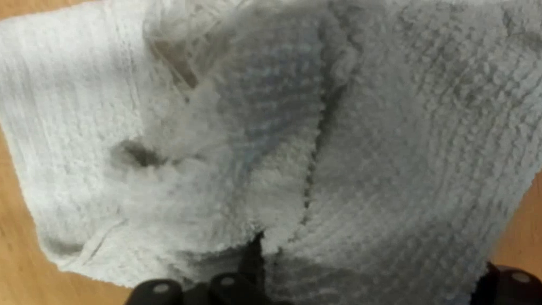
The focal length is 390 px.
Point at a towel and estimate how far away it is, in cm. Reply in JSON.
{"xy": [336, 125], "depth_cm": 13.4}
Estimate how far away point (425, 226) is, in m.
0.130
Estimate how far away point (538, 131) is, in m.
0.125
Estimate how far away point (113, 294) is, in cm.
18.3
